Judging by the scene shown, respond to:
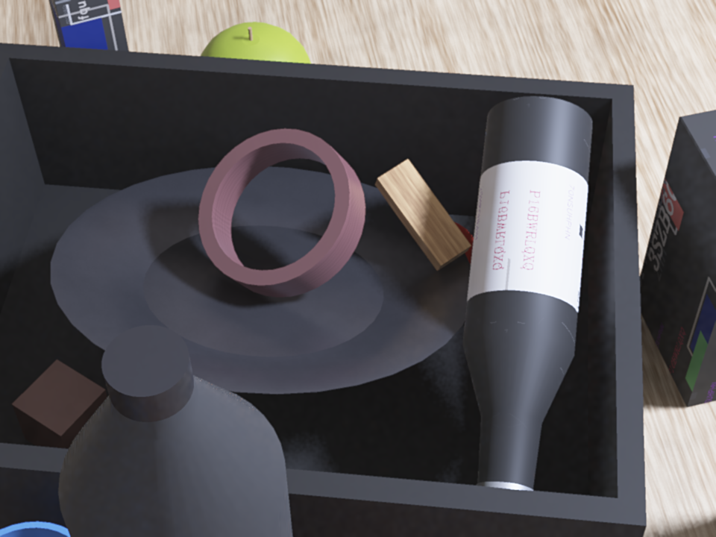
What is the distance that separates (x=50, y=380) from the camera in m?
0.783

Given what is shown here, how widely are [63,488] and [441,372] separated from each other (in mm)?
356

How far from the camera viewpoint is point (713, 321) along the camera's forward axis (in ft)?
2.459

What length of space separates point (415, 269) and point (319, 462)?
0.126 m

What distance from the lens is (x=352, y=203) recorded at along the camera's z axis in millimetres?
742

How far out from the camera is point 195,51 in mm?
1020

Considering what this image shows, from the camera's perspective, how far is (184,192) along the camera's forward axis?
841mm

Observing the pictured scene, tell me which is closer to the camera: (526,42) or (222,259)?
(222,259)

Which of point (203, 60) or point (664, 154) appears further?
point (664, 154)

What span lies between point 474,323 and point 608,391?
0.261ft

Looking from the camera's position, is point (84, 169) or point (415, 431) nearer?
point (415, 431)

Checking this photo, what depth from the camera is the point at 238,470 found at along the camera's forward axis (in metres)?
0.496

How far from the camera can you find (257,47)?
91.0 cm

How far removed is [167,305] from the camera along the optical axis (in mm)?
752

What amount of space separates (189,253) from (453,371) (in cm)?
17.7

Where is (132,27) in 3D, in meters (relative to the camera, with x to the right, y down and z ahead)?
(-0.174, -0.186, 1.038)

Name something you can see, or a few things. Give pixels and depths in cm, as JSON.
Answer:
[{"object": "bottle", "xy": [525, 277], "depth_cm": 70.8}, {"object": "plate", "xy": [238, 326], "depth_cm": 74.1}]

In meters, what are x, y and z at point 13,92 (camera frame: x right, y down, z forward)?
(-0.218, -0.111, 0.853)
